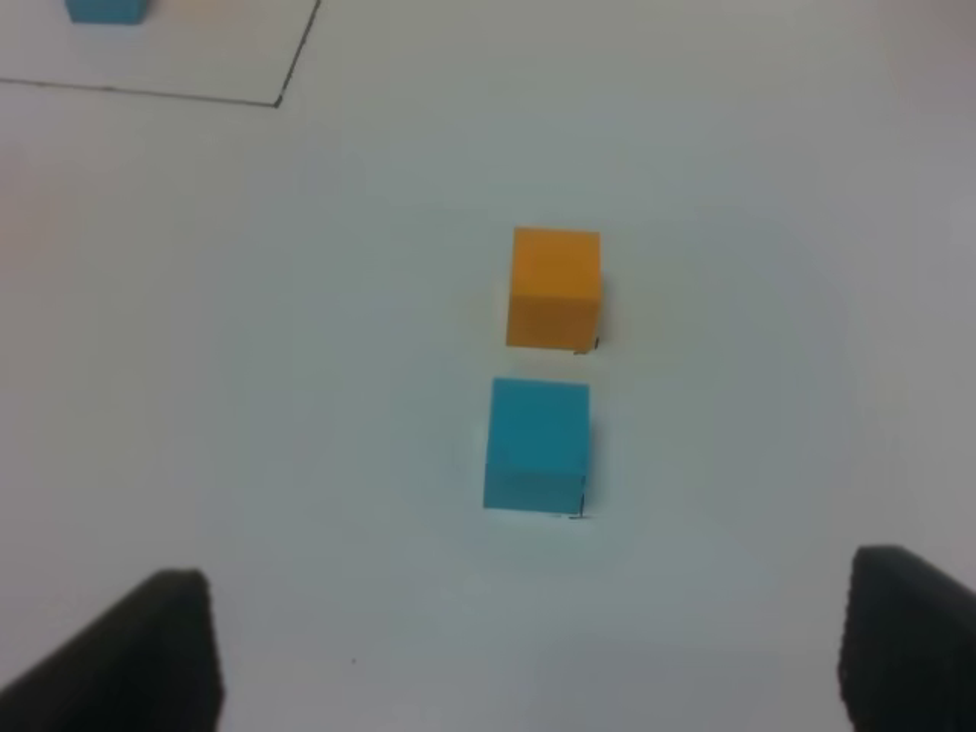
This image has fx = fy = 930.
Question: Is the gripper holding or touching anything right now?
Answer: No, the gripper doesn't appear to be holding or touching anything.

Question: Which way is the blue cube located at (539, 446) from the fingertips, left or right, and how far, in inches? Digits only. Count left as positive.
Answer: -0.9

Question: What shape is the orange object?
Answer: A cube

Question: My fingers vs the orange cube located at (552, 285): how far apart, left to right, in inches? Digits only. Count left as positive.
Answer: -1.3

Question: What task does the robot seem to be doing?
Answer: It seems to be getting ready to pick up or move one of the blocks on the table, though the exact task isn't clear.

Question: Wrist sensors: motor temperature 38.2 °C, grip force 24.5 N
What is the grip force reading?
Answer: 24.5 N

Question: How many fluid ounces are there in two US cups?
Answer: There are 16 US fluid ounces in two US cups.

